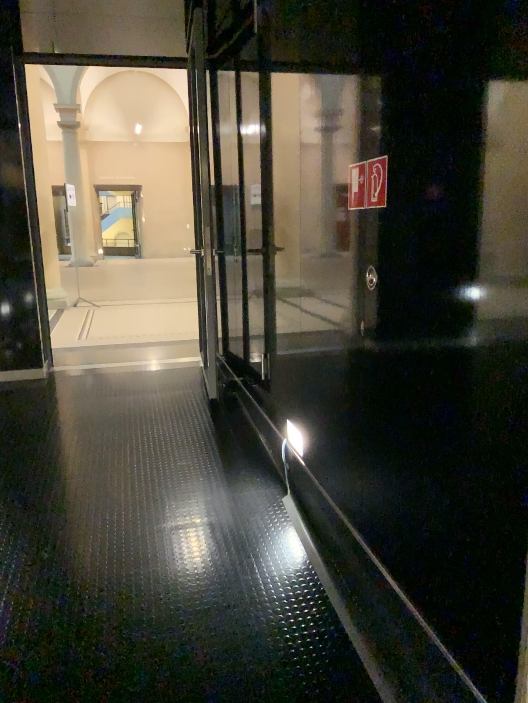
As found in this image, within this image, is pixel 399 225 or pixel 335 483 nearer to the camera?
pixel 399 225

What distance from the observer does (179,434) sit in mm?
3789

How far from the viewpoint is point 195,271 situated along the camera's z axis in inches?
182

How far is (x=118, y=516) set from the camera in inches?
110

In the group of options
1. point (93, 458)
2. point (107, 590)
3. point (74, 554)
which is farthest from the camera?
point (93, 458)

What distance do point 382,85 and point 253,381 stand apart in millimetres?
2748

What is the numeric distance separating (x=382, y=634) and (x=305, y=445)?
3.43ft

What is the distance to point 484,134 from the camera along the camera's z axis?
4.08ft

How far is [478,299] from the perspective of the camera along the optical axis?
133 cm

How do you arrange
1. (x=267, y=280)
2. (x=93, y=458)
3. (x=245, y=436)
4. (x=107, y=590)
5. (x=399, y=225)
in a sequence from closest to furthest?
(x=399, y=225)
(x=107, y=590)
(x=93, y=458)
(x=245, y=436)
(x=267, y=280)

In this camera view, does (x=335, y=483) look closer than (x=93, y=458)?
Yes

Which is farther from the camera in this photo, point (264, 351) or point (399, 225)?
point (264, 351)

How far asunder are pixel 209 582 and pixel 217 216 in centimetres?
292

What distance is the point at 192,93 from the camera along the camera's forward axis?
3.93 m

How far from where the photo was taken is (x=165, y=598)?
2240 millimetres

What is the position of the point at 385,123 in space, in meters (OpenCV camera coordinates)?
(0.36, -0.64, 1.71)

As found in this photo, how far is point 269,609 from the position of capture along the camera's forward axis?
218 centimetres

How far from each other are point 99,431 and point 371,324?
2.46 meters

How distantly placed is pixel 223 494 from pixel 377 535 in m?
1.12

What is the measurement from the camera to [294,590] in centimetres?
228

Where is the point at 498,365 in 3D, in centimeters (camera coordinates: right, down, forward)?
(53, 5, 131)

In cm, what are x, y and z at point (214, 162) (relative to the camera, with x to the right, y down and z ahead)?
(-37, -138, 446)

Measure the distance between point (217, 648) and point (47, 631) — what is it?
0.61 metres
